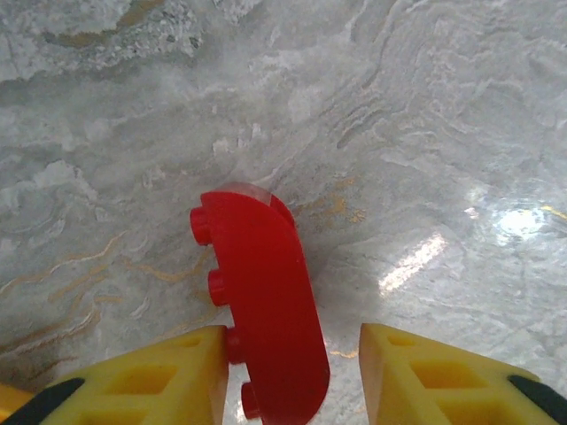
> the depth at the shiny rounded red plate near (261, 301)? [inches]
3.1 in
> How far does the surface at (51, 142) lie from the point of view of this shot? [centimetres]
10.3 cm
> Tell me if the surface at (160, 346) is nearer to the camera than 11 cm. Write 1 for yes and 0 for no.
1
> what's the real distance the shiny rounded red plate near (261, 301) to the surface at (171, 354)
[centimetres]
2.2 cm
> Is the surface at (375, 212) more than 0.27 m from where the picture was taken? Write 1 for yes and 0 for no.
0
